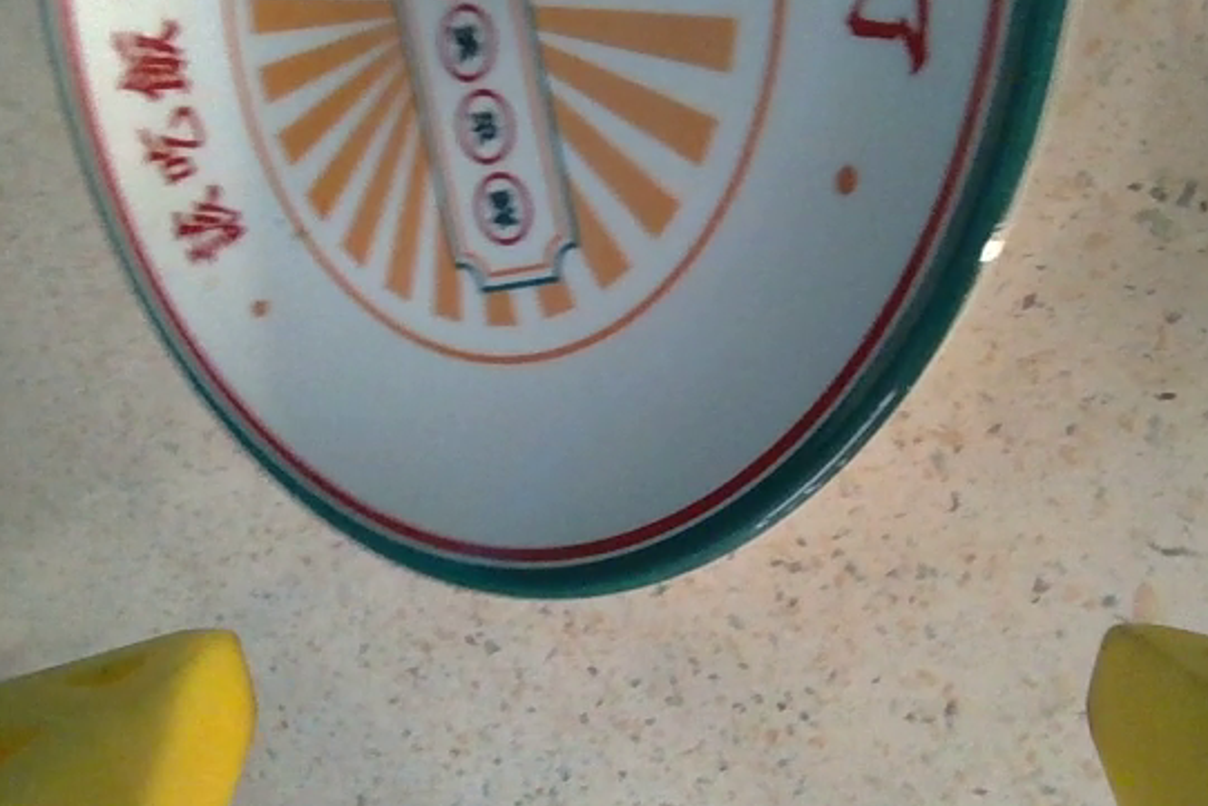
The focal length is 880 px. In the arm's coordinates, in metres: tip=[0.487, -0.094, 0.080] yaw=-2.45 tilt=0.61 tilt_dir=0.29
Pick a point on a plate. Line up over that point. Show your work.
Plate: pixel (554, 155)
Going straight down, the gripper lands at: (884, 471)
Error right in the picture ≈ -0.052 m
Error up in the picture ≈ 0.053 m
Picture right, in the arm's axes = (cos(yaw), sin(yaw)) = (cos(-2.45), sin(-2.45)) = (-0.770, -0.638)
Picture up, in the arm's axes = (-sin(yaw), cos(yaw)) = (0.638, -0.770)
Move = error right · picture right + error up · picture up = -0.052 · (-0.770, -0.638) + 0.053 · (0.638, -0.770) = (0.074, -0.008) m
New position = tip + move = (0.487, -0.094) + (0.074, -0.008) = (0.561, -0.102) m
Distance to move = √(0.074² + (-0.008)²) = 0.074 m
Lined up before moving (within 0.02 m)? 0.074 ≥ 0.02, so no
